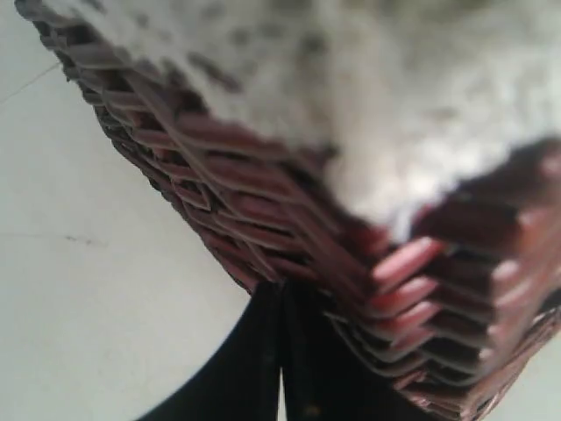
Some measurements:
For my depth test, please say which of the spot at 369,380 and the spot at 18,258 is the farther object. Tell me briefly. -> Farther: the spot at 18,258
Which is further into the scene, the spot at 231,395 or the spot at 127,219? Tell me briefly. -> Probably the spot at 127,219.
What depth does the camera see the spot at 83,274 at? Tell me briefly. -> 17.2 inches, roughly.
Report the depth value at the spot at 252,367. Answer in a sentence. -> The spot at 252,367 sits about 3.0 inches away.
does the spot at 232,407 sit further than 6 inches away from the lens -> no
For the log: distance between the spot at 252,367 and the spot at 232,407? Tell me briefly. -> About 0.5 inches, straight-line.
